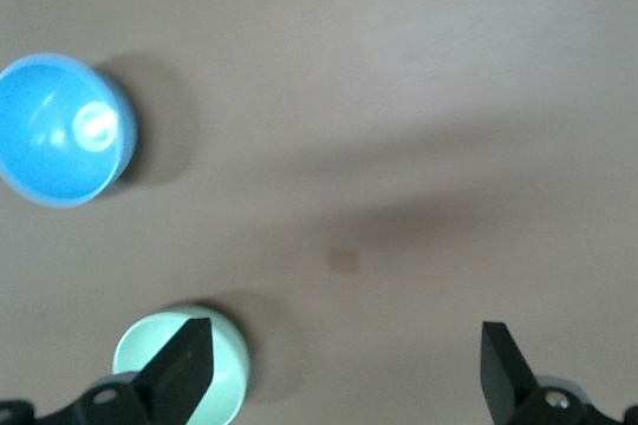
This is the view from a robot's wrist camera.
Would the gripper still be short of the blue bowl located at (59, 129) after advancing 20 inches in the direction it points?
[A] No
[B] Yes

[A] No

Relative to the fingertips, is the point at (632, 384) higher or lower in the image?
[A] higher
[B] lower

[B] lower

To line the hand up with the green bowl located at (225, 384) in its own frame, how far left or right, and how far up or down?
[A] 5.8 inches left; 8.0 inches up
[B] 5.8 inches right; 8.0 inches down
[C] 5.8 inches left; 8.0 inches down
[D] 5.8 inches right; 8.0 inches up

[C] 5.8 inches left; 8.0 inches down

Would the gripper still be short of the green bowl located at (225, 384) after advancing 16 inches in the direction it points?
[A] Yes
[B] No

[B] No

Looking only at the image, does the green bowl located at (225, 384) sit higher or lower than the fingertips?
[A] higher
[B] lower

[B] lower

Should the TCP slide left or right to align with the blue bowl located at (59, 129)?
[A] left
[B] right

[A] left

